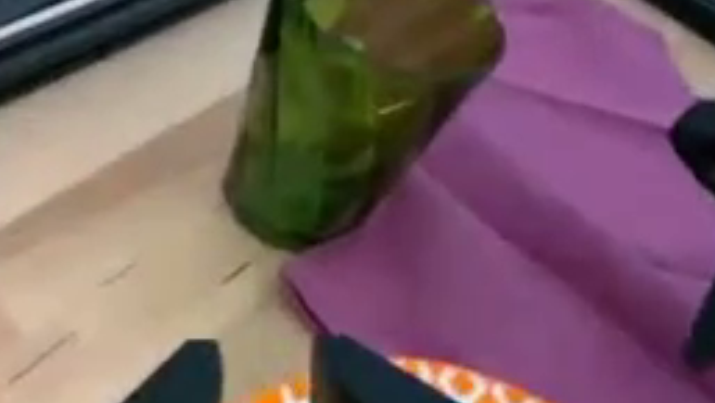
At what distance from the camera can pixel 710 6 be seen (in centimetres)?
68.8

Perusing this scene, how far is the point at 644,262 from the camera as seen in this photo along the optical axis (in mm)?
473

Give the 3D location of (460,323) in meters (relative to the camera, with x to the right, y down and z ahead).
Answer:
(0.042, 0.053, 0.402)

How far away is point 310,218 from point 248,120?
4.8cm

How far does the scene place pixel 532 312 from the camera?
1.393ft

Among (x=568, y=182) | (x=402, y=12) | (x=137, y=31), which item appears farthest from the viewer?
(x=568, y=182)

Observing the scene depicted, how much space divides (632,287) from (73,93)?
277 millimetres

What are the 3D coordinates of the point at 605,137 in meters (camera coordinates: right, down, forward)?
(0.137, -0.036, 0.546)

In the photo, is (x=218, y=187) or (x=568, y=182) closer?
(x=218, y=187)

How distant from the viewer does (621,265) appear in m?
0.46

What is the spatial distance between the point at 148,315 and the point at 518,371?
6.31 inches

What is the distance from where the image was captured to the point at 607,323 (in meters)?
0.44

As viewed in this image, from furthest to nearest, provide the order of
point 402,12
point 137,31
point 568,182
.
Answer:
point 568,182
point 137,31
point 402,12

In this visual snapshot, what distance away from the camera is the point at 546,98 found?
1.808 feet

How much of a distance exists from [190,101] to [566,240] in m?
0.19

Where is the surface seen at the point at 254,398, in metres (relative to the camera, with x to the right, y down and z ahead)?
(-0.039, 0.074, 0.336)

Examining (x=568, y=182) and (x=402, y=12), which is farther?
(x=568, y=182)

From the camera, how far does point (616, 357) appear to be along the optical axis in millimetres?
427

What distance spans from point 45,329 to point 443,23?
0.629 ft

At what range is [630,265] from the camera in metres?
0.46

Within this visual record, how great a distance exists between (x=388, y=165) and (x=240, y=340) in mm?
90

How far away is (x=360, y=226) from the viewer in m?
0.41
